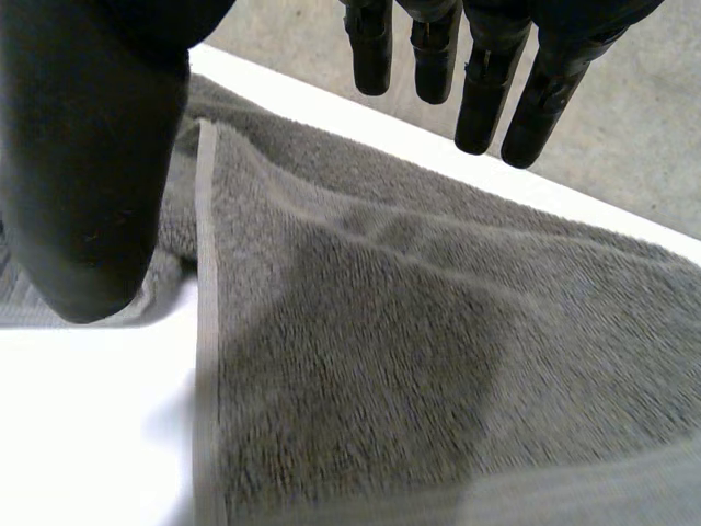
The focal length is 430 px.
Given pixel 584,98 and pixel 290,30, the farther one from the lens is pixel 290,30.
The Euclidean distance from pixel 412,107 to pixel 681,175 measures 38 cm.
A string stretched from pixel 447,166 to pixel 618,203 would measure 24 cm.
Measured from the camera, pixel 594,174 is 59 cm away.
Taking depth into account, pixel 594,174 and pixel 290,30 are 53 cm apart.
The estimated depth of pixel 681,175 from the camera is 55 cm.
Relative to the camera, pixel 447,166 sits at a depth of 58 cm.
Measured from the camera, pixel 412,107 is 68 cm away.
